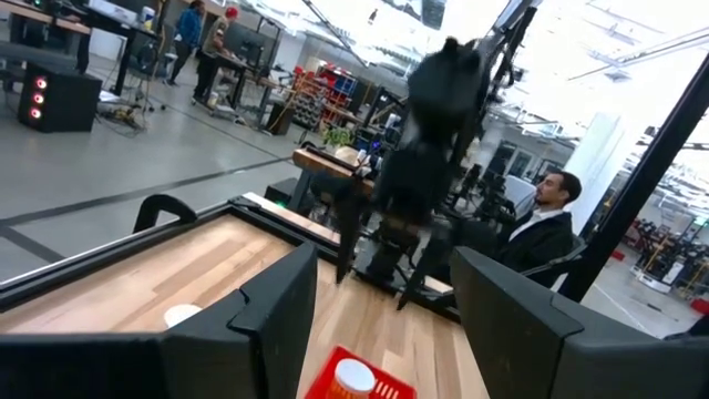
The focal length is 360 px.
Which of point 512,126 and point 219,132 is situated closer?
point 512,126

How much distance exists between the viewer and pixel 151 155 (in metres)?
3.440

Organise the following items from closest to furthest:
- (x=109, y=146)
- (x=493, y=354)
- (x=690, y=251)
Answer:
(x=493, y=354) → (x=109, y=146) → (x=690, y=251)

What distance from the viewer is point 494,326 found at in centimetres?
8.1

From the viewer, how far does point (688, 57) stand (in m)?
3.627

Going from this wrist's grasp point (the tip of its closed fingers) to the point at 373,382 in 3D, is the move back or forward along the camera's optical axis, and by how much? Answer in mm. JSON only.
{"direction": "forward", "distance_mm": 287}

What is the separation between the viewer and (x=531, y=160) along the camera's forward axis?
4.723 metres

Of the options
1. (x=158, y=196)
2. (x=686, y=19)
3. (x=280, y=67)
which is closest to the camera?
(x=158, y=196)

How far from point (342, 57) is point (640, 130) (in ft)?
12.145

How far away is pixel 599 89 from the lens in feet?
14.260

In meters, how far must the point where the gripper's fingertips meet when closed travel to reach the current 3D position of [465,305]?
0.025

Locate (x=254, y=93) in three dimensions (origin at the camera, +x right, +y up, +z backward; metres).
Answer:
(-1.553, 1.649, -5.417)

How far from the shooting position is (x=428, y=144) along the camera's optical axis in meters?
0.329

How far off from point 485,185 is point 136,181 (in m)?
2.615

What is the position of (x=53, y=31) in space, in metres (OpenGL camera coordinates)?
(-2.754, 1.554, -3.227)

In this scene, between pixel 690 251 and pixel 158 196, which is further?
pixel 690 251

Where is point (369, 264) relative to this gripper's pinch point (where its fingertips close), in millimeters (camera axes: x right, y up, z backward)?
(18, -117, -682)

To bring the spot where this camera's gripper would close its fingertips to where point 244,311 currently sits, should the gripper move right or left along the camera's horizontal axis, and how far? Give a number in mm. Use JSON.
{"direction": "left", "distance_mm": 30}

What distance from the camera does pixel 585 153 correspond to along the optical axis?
4.005 m

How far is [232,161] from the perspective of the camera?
4.271 meters

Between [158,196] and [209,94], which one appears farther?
[209,94]

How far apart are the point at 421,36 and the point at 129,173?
386.1cm

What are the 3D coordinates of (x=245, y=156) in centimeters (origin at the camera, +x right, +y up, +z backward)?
(-144.5, 59.4, -464.6)

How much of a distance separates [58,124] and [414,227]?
3874mm

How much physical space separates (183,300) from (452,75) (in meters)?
0.447

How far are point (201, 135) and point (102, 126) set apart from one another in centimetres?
123.6

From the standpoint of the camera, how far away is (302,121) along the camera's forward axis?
5.257 m
